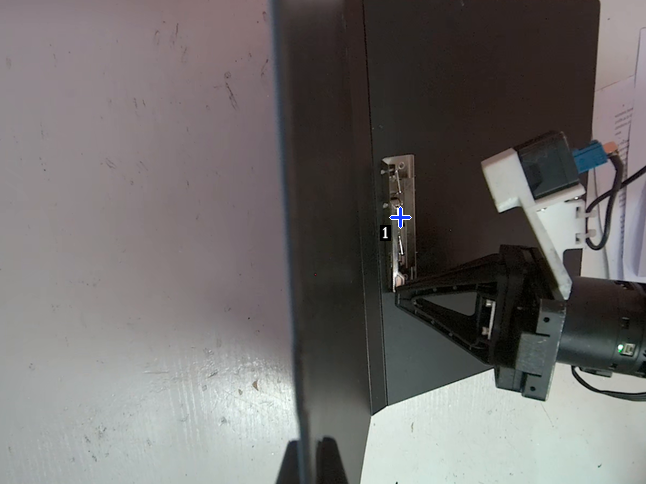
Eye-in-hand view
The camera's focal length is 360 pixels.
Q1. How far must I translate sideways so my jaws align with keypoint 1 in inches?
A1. 3.2 inches right

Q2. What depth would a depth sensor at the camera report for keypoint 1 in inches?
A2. 11.3 inches

